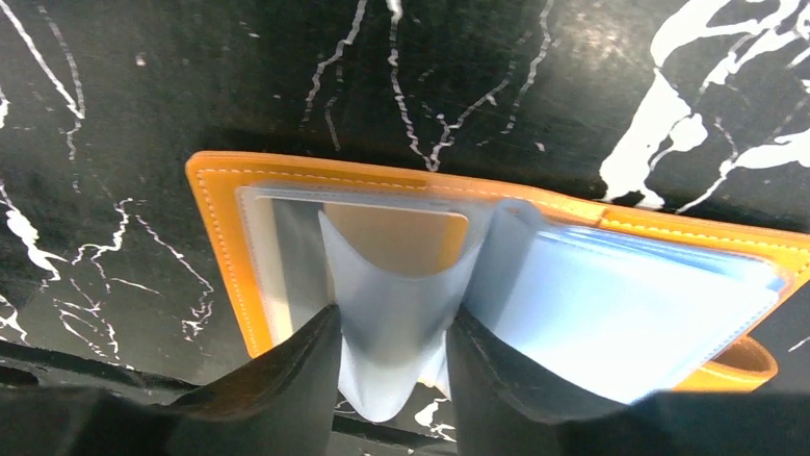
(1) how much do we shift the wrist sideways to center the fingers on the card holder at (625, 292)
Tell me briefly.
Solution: About 2.5 in to the right.
